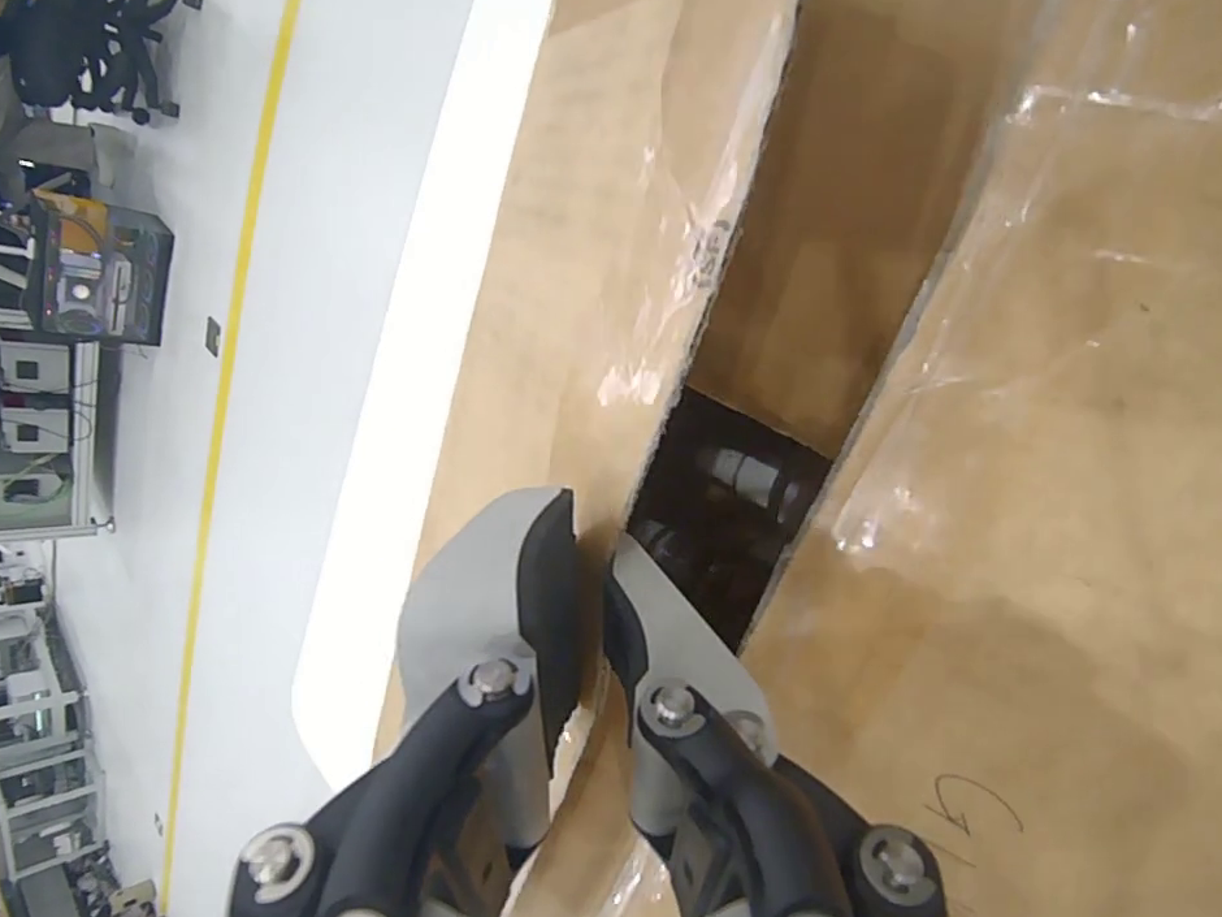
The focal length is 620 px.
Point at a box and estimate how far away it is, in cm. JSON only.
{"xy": [100, 260], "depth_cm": 213.9}
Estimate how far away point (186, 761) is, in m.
2.681
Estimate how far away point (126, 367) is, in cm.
262.9
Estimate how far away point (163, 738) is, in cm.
285.1
